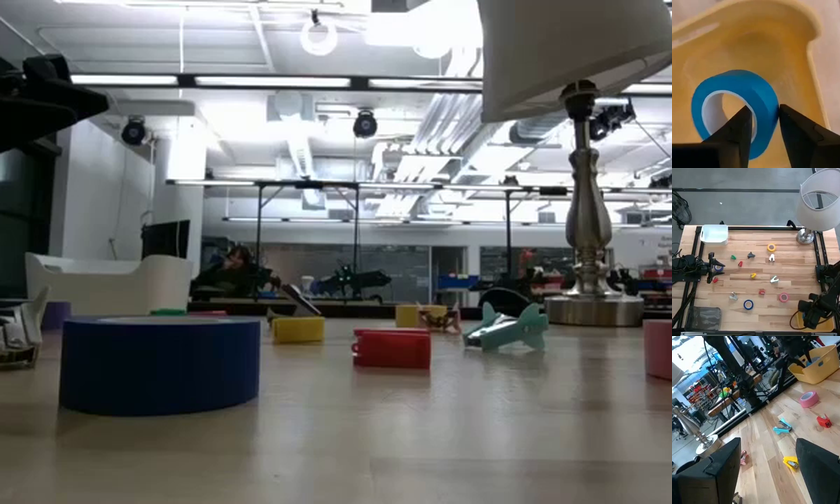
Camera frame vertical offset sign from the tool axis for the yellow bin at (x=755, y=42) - Up.
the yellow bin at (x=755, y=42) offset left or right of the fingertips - 0.8cm left.
